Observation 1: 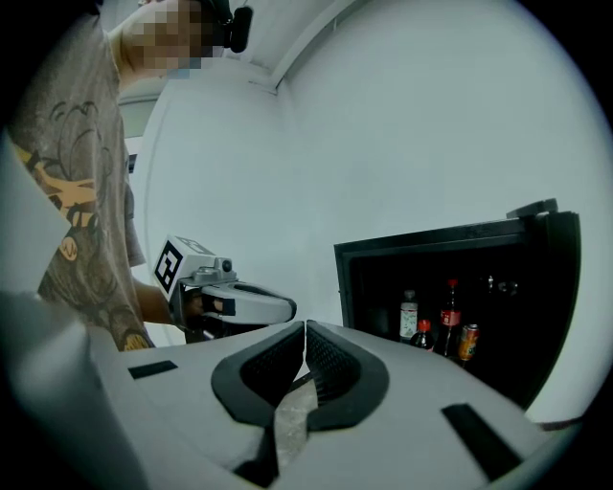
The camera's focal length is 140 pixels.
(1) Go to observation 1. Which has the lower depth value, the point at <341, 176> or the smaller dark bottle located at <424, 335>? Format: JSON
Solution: {"estimate": "smaller dark bottle located at <424, 335>"}
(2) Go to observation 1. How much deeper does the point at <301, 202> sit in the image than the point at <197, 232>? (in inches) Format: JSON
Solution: {"estimate_in": 12.0}
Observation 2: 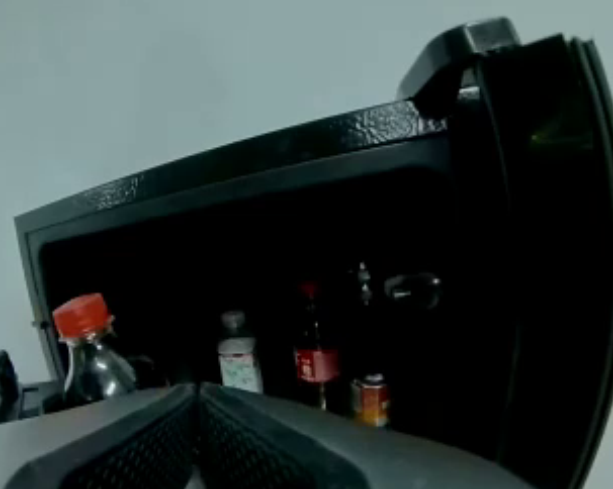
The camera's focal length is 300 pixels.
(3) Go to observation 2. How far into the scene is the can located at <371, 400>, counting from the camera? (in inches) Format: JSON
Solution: {"estimate_in": 15.4}
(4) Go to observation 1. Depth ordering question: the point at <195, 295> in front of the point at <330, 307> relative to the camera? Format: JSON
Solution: {"estimate": true}
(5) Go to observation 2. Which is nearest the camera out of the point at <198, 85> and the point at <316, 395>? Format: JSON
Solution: {"estimate": "point at <316, 395>"}
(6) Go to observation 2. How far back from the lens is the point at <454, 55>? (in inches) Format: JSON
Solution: {"estimate_in": 3.9}
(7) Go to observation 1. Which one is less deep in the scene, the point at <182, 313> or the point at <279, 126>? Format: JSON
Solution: {"estimate": "point at <182, 313>"}
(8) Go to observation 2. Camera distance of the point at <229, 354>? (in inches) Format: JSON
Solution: {"estimate_in": 18.3}
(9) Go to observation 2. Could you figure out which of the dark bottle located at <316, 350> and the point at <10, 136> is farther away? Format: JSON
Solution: {"estimate": "point at <10, 136>"}
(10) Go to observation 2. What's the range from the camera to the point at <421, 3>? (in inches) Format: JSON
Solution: {"estimate_in": 19.0}
